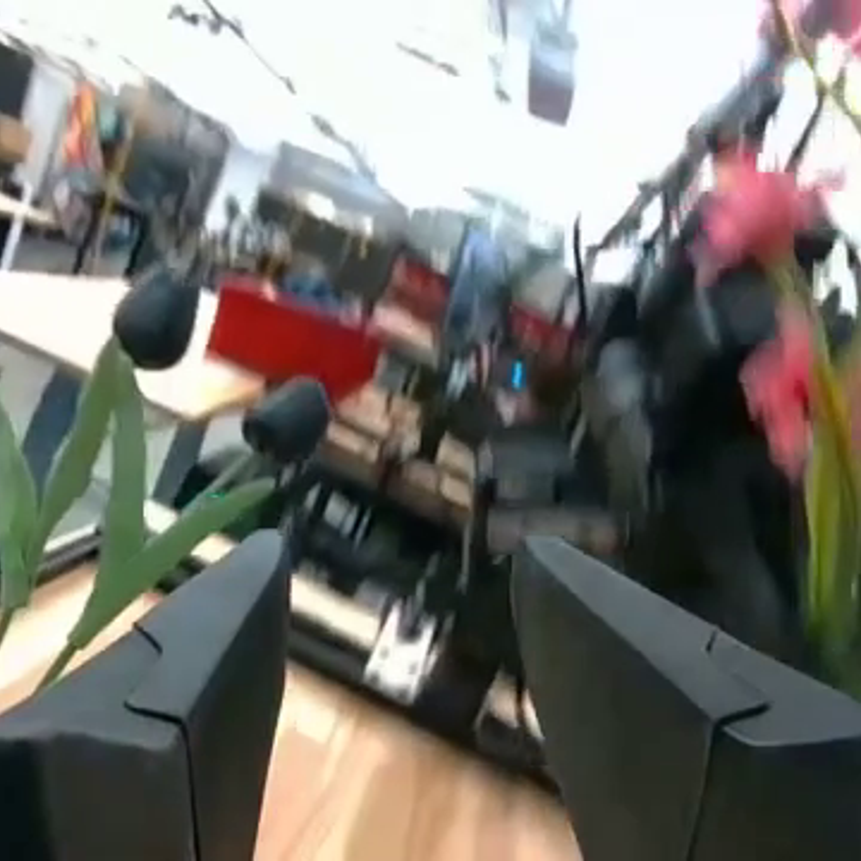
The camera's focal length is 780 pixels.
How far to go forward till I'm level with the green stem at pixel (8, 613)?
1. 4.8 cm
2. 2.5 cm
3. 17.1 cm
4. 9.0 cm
3
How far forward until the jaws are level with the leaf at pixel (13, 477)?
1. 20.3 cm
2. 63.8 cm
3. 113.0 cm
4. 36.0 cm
1
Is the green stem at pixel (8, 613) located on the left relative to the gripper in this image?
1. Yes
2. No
1
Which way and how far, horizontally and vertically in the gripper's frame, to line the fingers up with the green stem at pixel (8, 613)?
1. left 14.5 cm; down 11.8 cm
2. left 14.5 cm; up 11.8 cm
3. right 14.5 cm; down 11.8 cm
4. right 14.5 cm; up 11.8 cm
1
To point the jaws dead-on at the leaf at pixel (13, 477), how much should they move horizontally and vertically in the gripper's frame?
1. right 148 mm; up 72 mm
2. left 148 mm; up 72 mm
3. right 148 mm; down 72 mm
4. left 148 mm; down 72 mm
4
